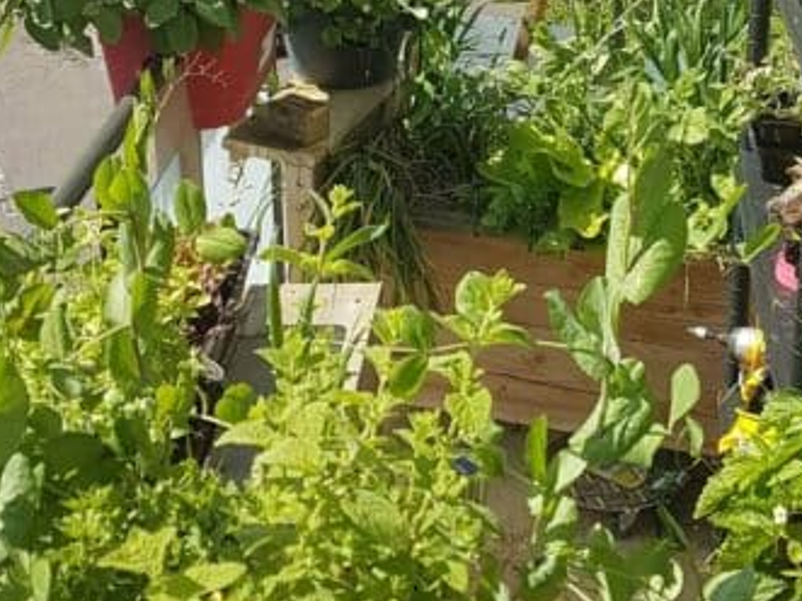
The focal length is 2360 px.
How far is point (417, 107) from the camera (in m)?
3.560
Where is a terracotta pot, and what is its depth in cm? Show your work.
Position in the image: (202, 69)
Opposite edges: (102, 59), (262, 71)
Span in pixels = √((262 − 102)² + (71 − 59)²) = 160 px
Actual span ≈ 21.5 cm
Distance from the camera = focal length × actual span / span in pixels = 2360 × 21.5 / 160 = 317.1 cm
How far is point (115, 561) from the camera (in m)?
1.788
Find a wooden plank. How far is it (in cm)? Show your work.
Position in the image: (546, 357)
Opposite edges: (430, 284), (723, 359)
Span in pixels = √((723 − 430)² + (359 − 284)²) = 302 px
Actual span ≈ 45.0 cm
Distance from the camera = focal length × actual span / span in pixels = 2360 × 45.0 / 302 = 351.7 cm
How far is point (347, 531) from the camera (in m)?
1.839
